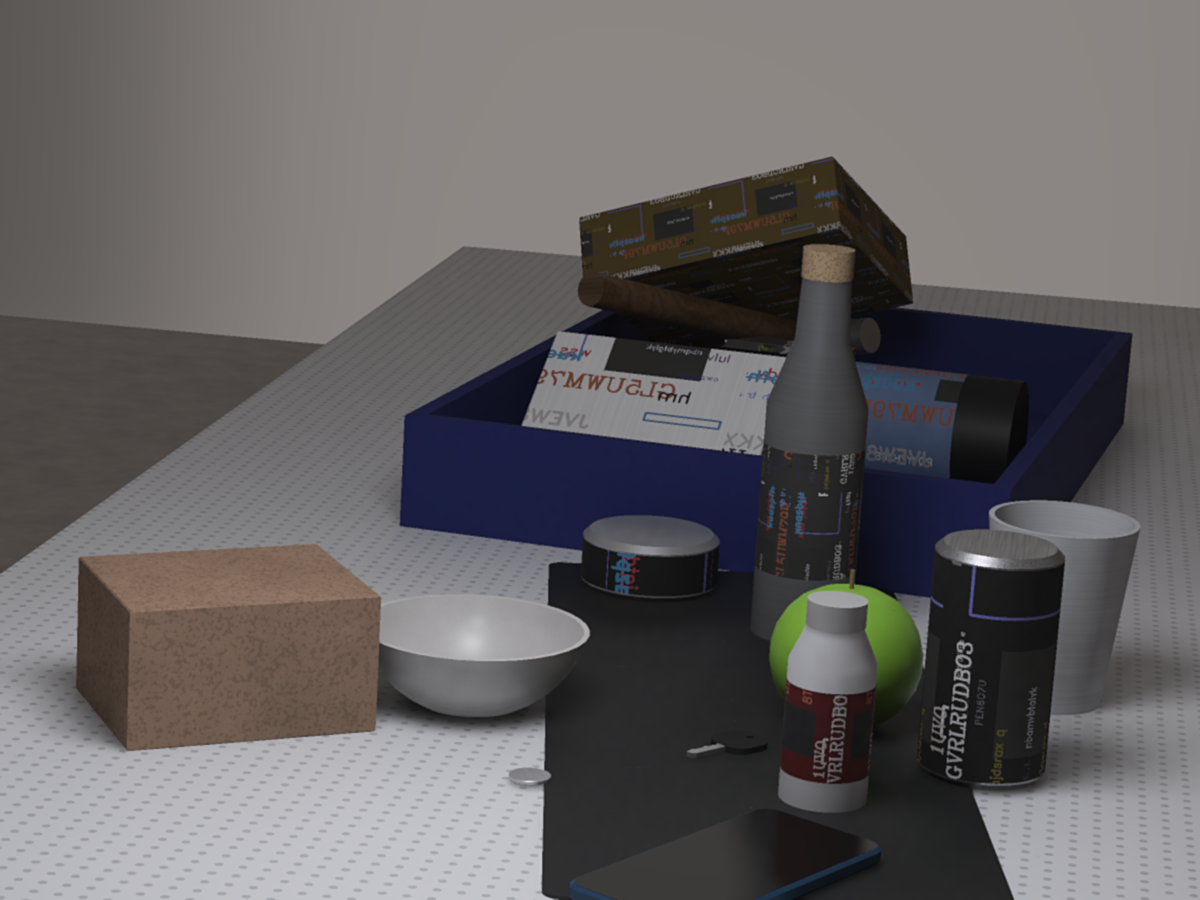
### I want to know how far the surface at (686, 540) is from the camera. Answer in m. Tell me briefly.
Around 1.84 m.

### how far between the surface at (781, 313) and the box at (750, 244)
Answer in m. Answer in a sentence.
I get 0.13 m.

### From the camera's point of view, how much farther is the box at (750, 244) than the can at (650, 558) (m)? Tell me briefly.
Around 0.36 m deeper.

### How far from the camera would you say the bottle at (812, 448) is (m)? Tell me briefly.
About 1.73 m.

